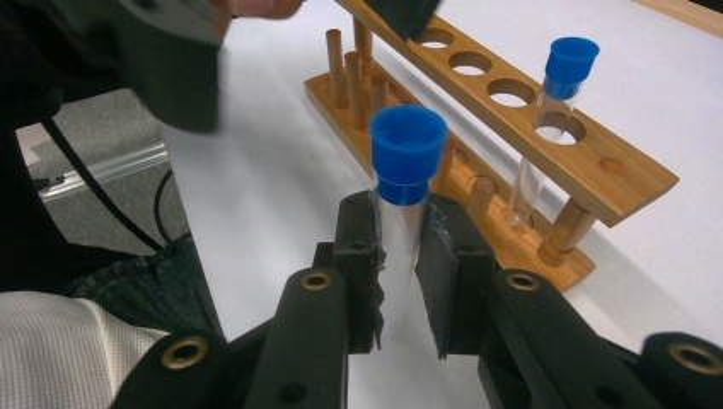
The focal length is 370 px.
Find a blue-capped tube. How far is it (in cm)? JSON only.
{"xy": [573, 50], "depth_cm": 13.8}
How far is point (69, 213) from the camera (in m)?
1.101
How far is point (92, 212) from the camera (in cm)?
109.9
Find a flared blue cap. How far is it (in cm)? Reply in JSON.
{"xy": [408, 126], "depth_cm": 6.7}
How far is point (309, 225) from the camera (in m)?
0.240
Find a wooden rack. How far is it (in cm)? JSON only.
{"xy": [613, 181], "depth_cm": 14.4}
